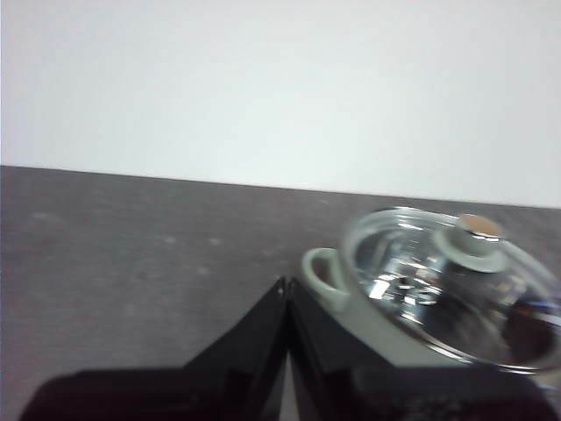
Operator: hmm, the lid at (444,275)... left of my hand or right?
Robot: right
Operator: From this vantage point, how far off is the lid at (444,275)?
Robot: about 39.4 centimeters
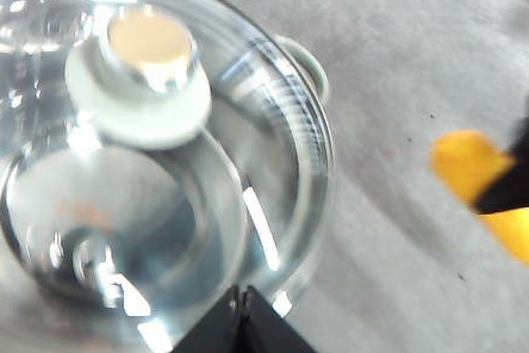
Operator: hmm, the lid at (26,191)... left of my hand or right?
Robot: left
Operator: From this vantage point, how far off is the lid at (26,191)?
Robot: about 34.1 centimeters
